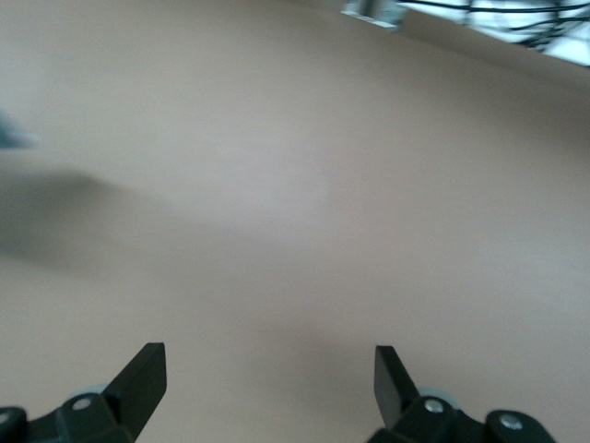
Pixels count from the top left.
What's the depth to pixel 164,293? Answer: I'd estimate 504 millimeters.
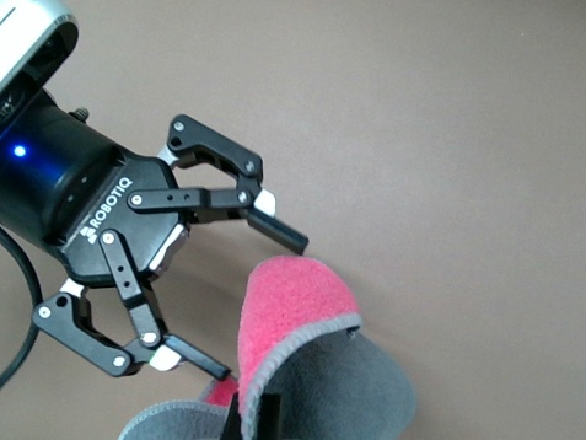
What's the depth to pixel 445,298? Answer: I'd estimate 460 millimeters.
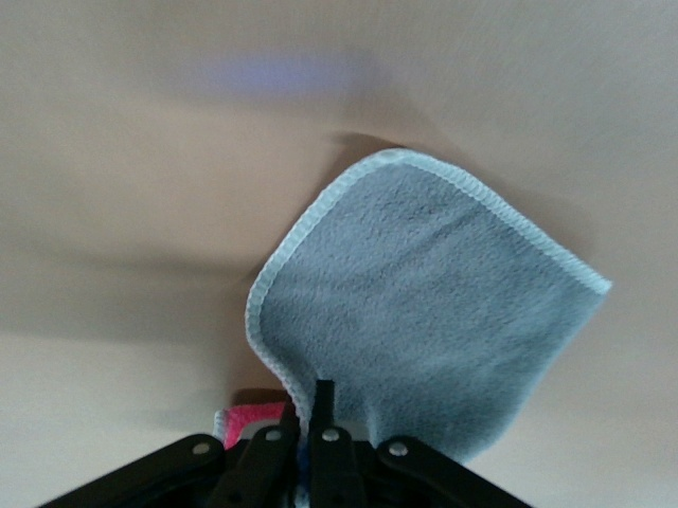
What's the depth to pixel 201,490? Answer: I'd estimate 105 millimeters.
